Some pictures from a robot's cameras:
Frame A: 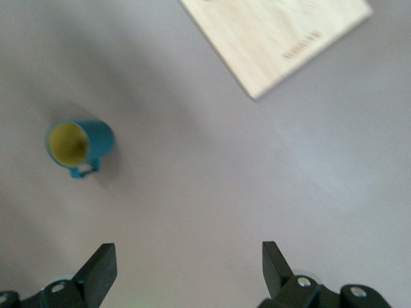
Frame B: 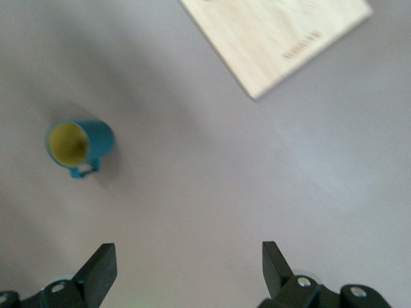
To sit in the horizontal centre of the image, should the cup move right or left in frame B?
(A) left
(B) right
B
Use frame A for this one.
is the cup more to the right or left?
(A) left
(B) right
A
